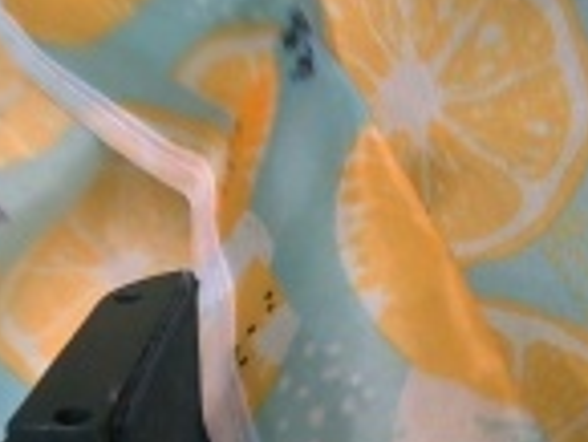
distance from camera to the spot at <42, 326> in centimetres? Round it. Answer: 16 centimetres.
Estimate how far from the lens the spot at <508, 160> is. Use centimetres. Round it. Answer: 16 centimetres.
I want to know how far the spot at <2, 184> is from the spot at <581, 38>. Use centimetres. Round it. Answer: 11 centimetres.
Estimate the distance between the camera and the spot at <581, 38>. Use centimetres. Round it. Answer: 17 centimetres.
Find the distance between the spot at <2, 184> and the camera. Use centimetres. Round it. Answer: 17 centimetres.
